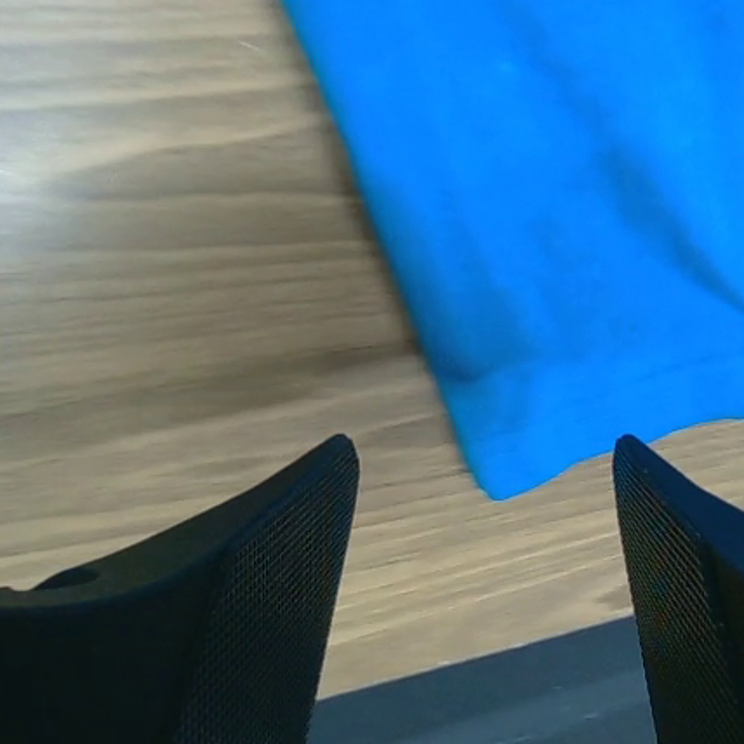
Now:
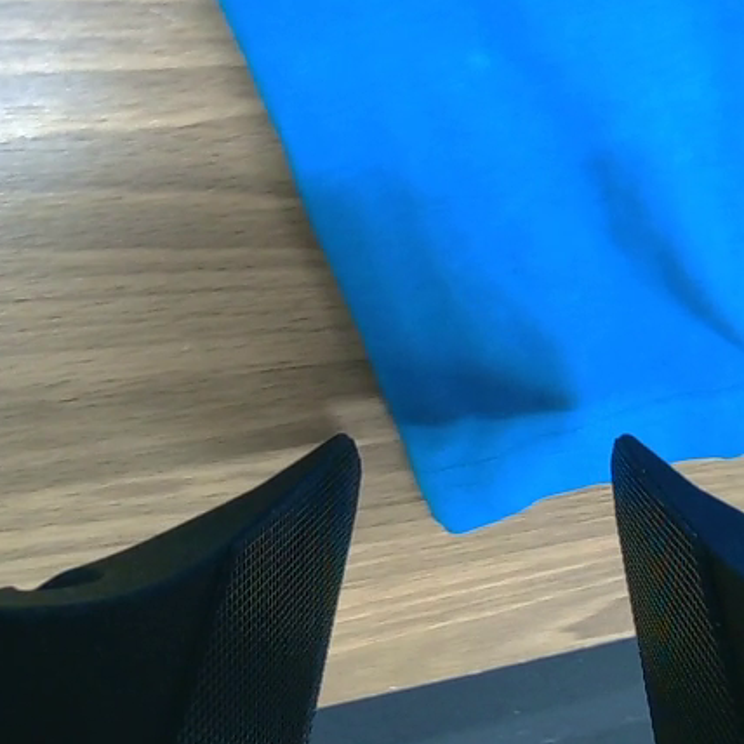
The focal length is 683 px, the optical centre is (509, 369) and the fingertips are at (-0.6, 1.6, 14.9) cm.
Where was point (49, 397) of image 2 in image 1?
[146, 383]
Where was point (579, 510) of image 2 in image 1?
[608, 478]
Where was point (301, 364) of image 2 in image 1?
[360, 345]
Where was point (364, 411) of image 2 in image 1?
[414, 387]
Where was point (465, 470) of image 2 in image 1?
[504, 438]
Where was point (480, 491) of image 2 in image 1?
[518, 457]
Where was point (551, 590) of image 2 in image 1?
[587, 559]
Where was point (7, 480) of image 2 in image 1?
[110, 462]
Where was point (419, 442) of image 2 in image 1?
[464, 415]
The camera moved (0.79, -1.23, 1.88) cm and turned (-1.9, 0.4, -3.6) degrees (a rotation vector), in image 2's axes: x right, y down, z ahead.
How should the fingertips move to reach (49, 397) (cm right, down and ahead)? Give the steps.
Match in image 1: (146, 383)
Lens distortion: small
Corrected for the turn = (146, 383) rotated by (1.9, -0.4, 3.6) degrees = (140, 337)
Disparity in x = 140 - 49 = 91 px
Pixels from centre = 140 - 509 = -369 px
Depth = (focal length * move right - pixels from centre * move ahead) / disparity = (683 * 0.79 - (-369) * 1.88) / 91 = (539.57 - (-693.72)) / 91 = 1233.29 / 91 = 13.6 cm
Right of the camera = (x - centre x) * depth / focal length = (49 - 509) * 13.6 / 683 = -9.2 cm
Down from the camera = (y - centre y) * depth / focal length = (397 - 369) * 13.6 / 683 = 0.6 cm
Offset = (right, down, depth) - fingertips = (-9.2, 0.6, 13.6) - (-0.6, 1.6, 14.9) = (-8.6, -1.0, -1.3) cm
Between the fingers? no
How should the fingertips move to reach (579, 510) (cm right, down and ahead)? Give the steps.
Match in image 1: (608, 478)
Lens distortion: small
Corrected for the turn = (608, 478) rotated by (1.9, -0.4, 3.6) degrees = (596, 461)
Disparity in y = 461 - 510 = -49 px
Pixels from centre = 461 - 369 = 92 px
Depth = (focal length * move down - pixels from centre * move ahead) / disparity = (683 * (-1.23) - 92 * 1.88) / (-49) = (-840.09 - 172.96) / (-49) = -1013.05 / (-49) = 20.7 cm
Right of the camera = (x - centre x) * depth / focal length = (579 - 509) * 20.7 / 683 = 2.1 cm
Down from the camera = (y - centre y) * depth / focal length = (510 - 369) * 20.7 / 683 = 4.3 cm
Offset = (right, down, depth) - fingertips = (2.1, 4.3, 20.7) - (-0.6, 1.6, 14.9) = (2.7, 2.7, 5.8) cm
Between the fingers? no
